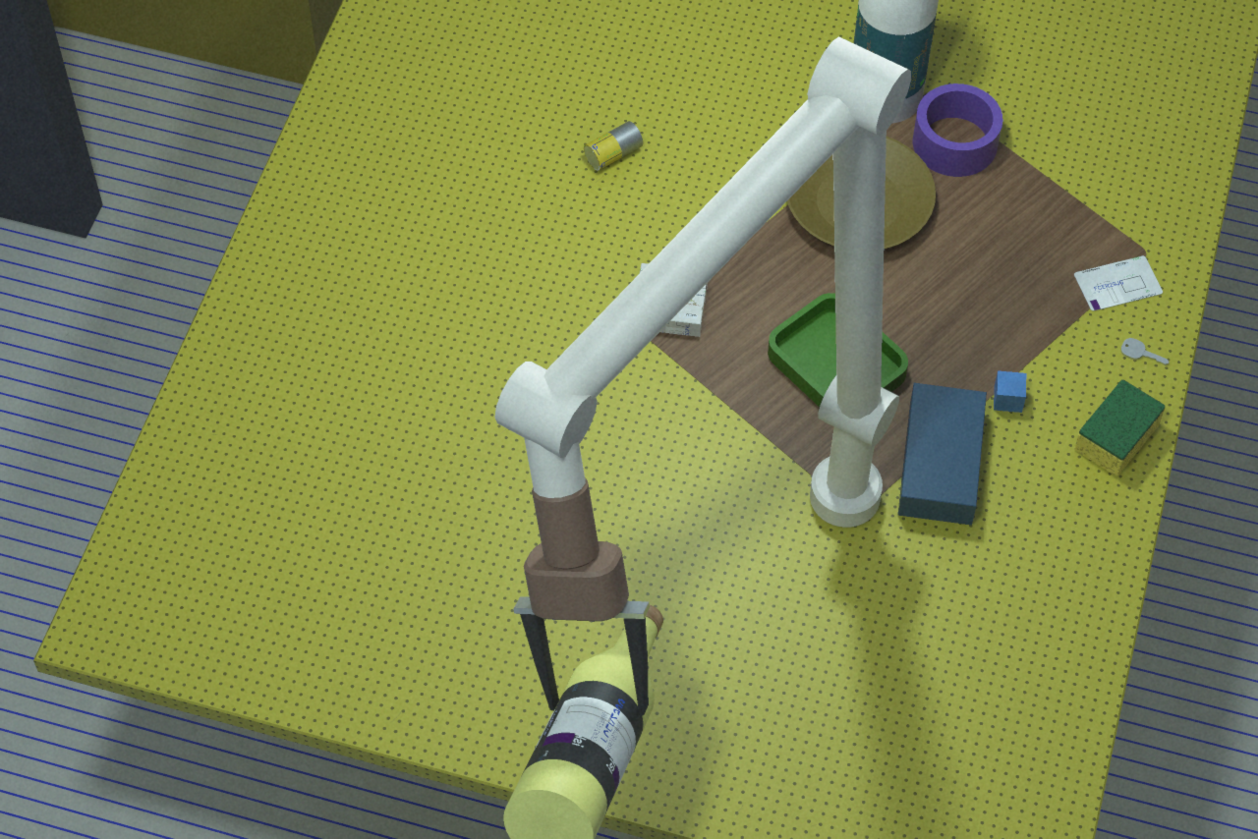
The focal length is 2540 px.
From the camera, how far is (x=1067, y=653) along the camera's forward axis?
8.474 feet

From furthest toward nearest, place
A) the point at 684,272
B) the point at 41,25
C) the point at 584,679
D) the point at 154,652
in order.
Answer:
1. the point at 41,25
2. the point at 154,652
3. the point at 584,679
4. the point at 684,272

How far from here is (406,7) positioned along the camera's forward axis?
3043 mm

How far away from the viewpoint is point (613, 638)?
8.493 ft

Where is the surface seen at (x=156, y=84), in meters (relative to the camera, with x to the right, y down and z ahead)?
(-0.715, -0.507, 3.848)

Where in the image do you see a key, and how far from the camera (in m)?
[1139,351], 2.779 m

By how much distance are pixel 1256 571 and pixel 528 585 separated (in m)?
1.602

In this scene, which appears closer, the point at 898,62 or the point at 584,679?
the point at 584,679

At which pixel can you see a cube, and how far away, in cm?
(1009, 391), 271.6 cm

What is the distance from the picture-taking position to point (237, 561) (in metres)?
2.633

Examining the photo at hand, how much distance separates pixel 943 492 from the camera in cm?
263.7

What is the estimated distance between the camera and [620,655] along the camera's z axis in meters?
2.198

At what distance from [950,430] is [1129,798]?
784mm

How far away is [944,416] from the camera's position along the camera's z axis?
2.687 metres

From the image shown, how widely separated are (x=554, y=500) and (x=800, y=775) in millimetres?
587

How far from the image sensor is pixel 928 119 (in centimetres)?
293.3

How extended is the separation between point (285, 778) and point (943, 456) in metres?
1.046

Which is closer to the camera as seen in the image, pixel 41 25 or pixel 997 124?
pixel 997 124

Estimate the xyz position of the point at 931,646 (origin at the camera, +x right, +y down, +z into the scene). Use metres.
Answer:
(0.308, 0.232, 2.586)
